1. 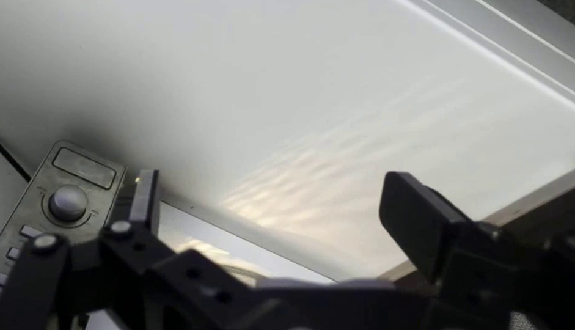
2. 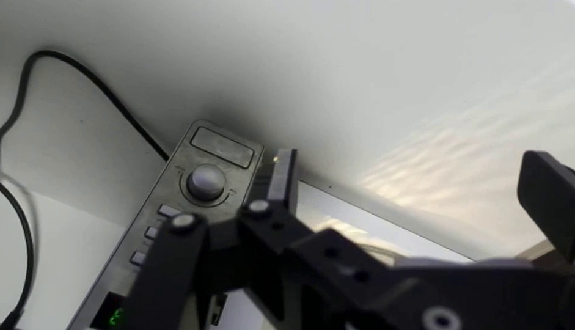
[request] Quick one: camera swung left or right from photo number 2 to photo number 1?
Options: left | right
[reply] right
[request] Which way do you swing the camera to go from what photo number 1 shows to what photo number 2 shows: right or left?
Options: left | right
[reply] left
